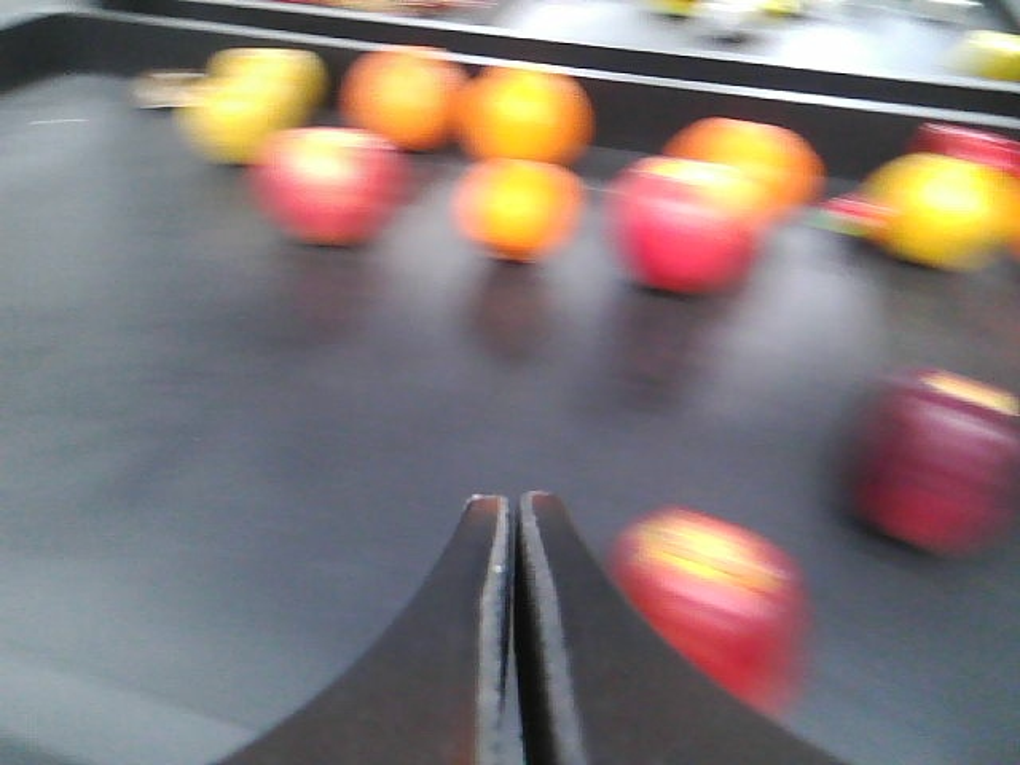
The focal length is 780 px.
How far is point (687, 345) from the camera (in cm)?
54.4
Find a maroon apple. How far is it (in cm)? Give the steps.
Location: (686, 239)
Endpoints: (634, 277), (717, 187)
Apparent size = sqrt((717 - 634)^2 + (277 - 187)^2) = 122 px
Real size ≈ 8.6 cm
Depth = focal length * real size / apparent size = 780 * 8.6 / 122 = 55.0 cm
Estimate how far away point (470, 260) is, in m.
0.632
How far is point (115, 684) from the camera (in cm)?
32.3
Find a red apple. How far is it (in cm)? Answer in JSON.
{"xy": [327, 184], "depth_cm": 59.9}
